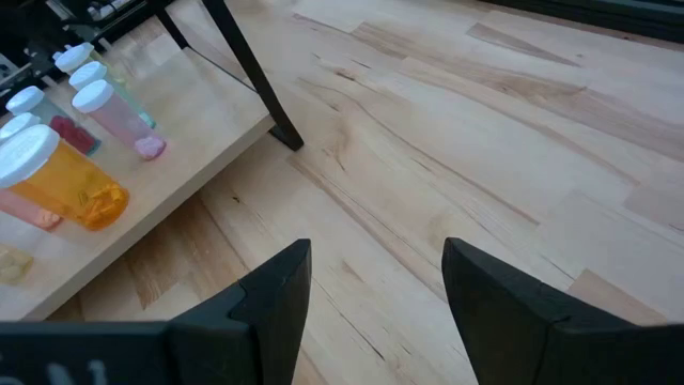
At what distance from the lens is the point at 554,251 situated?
0.190 meters

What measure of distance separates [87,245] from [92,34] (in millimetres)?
532

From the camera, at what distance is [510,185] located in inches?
8.65

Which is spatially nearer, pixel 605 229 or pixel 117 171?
pixel 605 229

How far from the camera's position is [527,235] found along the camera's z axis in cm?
19.9

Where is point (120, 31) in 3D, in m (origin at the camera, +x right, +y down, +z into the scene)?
(-0.399, -0.290, 0.617)

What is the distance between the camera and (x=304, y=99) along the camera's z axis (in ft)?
1.095

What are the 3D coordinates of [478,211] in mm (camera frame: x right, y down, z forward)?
(84, 11, 216)

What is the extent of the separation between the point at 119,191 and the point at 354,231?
0.564ft

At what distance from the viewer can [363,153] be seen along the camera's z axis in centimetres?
27.2

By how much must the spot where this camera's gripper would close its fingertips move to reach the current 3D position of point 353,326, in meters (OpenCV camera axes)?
(-0.005, 0.058, 0.090)

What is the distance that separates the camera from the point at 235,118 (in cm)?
27.8

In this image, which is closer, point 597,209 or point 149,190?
point 597,209

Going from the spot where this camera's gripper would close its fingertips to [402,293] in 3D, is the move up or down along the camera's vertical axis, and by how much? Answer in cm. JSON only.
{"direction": "down", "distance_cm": 3.9}

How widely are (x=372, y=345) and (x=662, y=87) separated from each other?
0.248m

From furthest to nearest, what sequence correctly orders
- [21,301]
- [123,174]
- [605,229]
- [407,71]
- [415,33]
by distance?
[415,33], [407,71], [123,174], [21,301], [605,229]

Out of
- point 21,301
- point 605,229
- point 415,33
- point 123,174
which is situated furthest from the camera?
point 415,33

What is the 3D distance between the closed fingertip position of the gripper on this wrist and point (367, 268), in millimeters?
112

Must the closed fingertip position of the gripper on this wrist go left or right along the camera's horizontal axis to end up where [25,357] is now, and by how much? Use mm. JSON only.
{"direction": "left", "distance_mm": 45}

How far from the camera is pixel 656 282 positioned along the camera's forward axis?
168 mm

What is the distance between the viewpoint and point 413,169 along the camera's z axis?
0.249 m

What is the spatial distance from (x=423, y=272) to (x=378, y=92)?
170mm

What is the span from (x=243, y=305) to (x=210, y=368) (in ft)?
0.060

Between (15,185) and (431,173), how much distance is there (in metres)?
0.255

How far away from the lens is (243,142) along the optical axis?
26.7cm

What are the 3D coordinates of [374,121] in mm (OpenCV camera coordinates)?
(26, -60, 289)

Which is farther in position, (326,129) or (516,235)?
(326,129)
